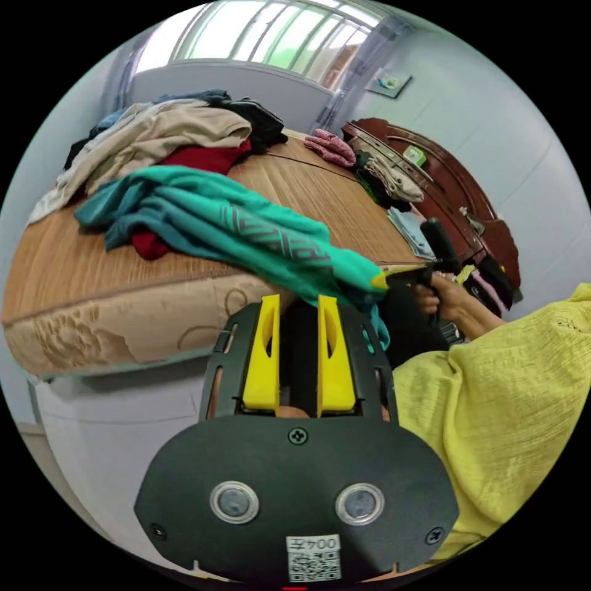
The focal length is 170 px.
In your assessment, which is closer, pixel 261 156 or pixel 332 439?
pixel 332 439

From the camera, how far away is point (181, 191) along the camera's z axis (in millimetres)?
252

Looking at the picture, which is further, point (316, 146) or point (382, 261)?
point (316, 146)

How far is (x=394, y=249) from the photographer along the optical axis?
2.166 ft

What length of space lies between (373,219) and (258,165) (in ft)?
1.86

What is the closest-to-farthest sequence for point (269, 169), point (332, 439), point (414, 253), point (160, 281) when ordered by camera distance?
point (332, 439) < point (160, 281) < point (269, 169) < point (414, 253)

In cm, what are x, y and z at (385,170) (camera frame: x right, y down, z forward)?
(53.3, -78.8, 78.9)

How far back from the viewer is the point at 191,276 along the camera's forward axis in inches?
10.96

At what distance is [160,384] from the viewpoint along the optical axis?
543 millimetres

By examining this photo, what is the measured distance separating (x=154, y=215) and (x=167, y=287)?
14.7 centimetres

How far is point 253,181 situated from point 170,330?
51.3cm

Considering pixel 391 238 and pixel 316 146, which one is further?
pixel 316 146

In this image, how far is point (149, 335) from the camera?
0.25m

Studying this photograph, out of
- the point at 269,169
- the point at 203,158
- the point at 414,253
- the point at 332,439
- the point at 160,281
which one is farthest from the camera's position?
the point at 414,253

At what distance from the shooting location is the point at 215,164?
1.333ft

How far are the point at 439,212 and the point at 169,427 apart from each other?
6.469 ft

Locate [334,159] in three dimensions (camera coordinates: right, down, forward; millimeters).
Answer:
(252, -957, 933)

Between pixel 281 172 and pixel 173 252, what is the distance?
564 millimetres

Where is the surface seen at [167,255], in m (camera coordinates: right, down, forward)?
(-0.251, -0.087, 0.274)

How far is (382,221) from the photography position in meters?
0.76

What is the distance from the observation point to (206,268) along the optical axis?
296 millimetres

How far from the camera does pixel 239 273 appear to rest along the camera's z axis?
0.32 metres

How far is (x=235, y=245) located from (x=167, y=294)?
0.15m
